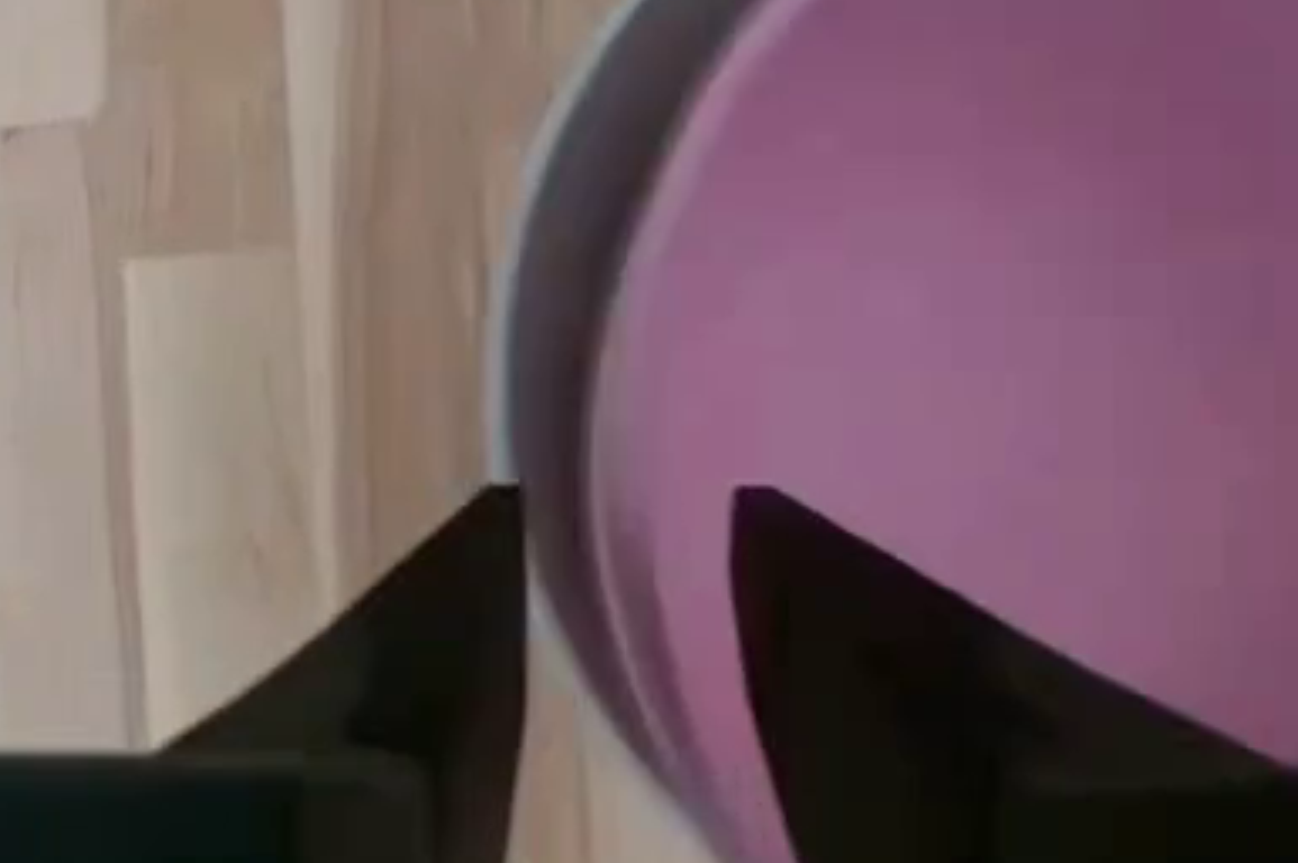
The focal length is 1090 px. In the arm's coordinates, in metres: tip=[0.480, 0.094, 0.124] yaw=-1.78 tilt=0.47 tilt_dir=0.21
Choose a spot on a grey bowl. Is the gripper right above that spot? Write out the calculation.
Grey bowl: at (571, 301)
Going straight down, the gripper lands at: (660, 502)
Gap right in the image ≈ -0.012 m
Gap up in the image ≈ 0.026 m
Image right, in the arm's axes = (cos(yaw), sin(yaw)) = (cos(-1.78), sin(-1.78)) = (-0.208, -0.978)
Image up, in the arm's axes = (-sin(yaw), cos(yaw)) = (0.978, -0.208)
Move = gap right × image right + gap up × image up = -0.012 × (-0.208, -0.978) + 0.026 × (0.978, -0.208) = (0.028, 0.006) m
New position = tip + move = (0.480, 0.094) + (0.028, 0.006) = (0.508, 0.100) m
Length of the move = √(0.028² + 0.006²) = 0.029 m
Lined up (within 0.02 m)? 0.029 ≥ 0.02, so no
